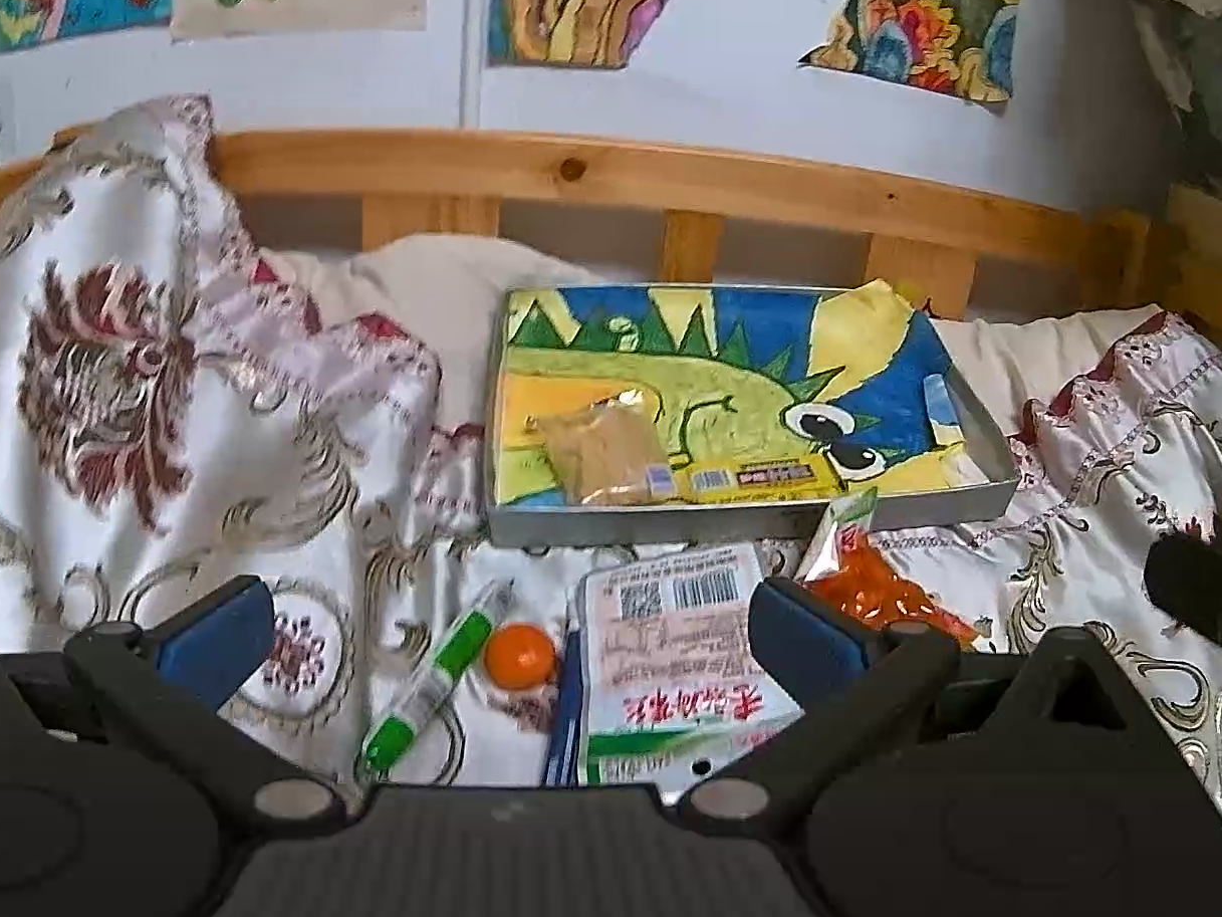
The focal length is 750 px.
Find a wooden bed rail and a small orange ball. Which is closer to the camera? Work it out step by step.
Wooden bed rail: pixel (950, 229), depth ≈ 58.5 cm
Small orange ball: pixel (520, 655), depth ≈ 33.5 cm
Depths: 33.5 < 58.5
Answer: small orange ball
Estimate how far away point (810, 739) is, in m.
0.07
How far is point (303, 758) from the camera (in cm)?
25.9
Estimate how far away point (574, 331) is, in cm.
60.6
